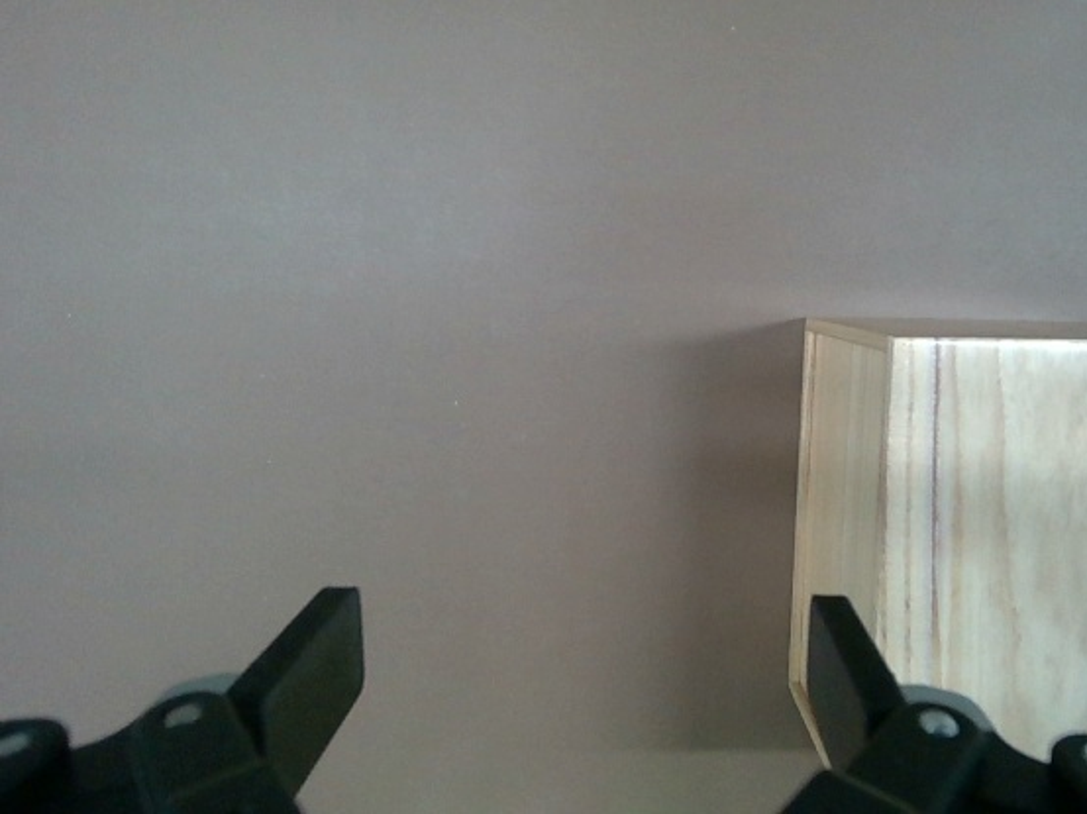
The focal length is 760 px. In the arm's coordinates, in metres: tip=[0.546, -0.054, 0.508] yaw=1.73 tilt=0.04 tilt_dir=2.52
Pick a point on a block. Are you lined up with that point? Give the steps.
Block: at (1027, 495)
Where the gripper would land: (606, 388)
Gap right in the image ≈ 0.267 m
Gap up in the image ≈ -0.053 m
Image right, in the arm's axes = (cos(yaw), sin(yaw)) = (cos(1.73), sin(1.73)) = (-0.159, 0.987)
Image up, in the arm's axes = (-sin(yaw), cos(yaw)) = (-0.987, -0.159)
Move = gap right × image right + gap up × image up = 0.267 × (-0.159, 0.987) + (-0.053) × (-0.987, -0.159) = (0.010, 0.272) m
New position = tip + move = (0.546, -0.054) + (0.010, 0.272) = (0.556, 0.218) m
Distance to move = √(0.010² + 0.272²) = 0.272 m
Lined up (within 0.02 m)? 0.272 ≥ 0.02, so no
